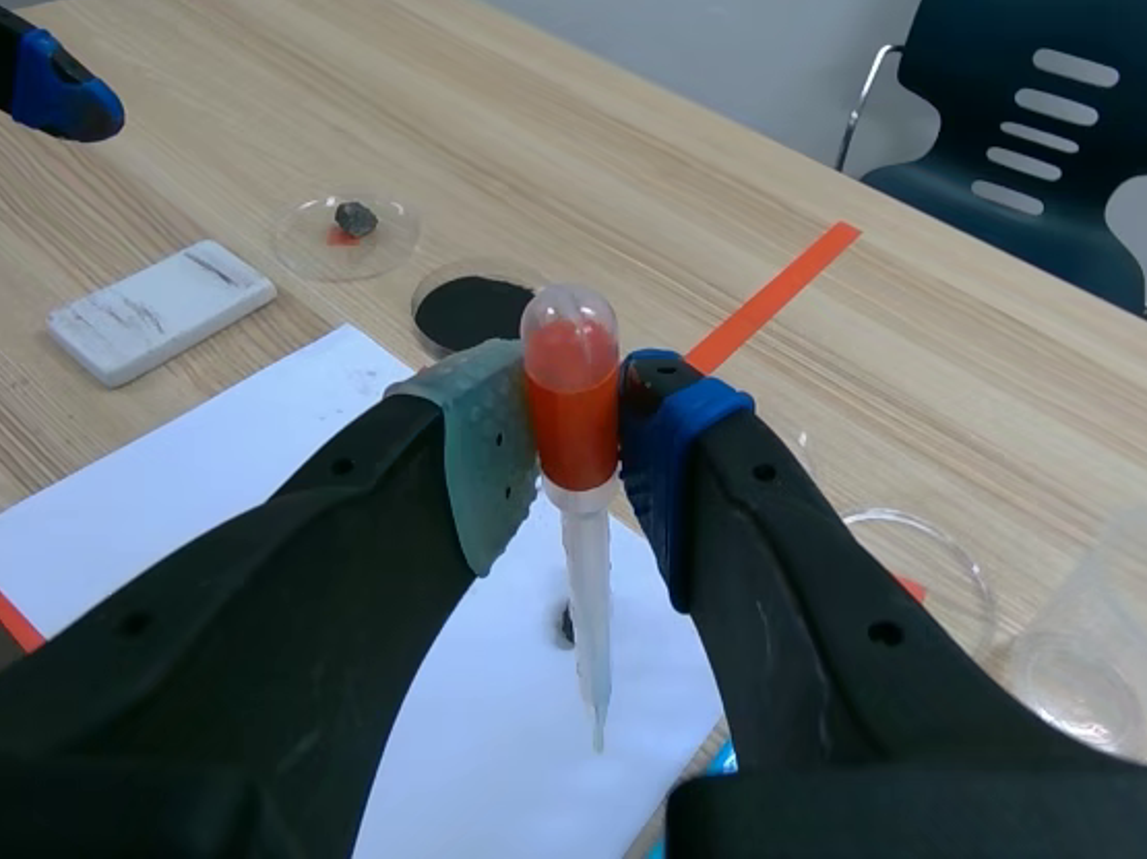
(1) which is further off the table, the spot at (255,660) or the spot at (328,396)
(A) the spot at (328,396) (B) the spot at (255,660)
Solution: B
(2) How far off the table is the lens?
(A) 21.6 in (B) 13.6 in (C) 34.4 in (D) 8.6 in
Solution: B
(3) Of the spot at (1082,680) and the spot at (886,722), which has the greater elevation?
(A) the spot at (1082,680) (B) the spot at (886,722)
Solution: B
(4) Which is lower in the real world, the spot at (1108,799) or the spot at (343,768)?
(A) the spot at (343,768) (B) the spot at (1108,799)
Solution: A
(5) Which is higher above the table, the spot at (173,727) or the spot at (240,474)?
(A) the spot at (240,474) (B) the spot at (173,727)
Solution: B
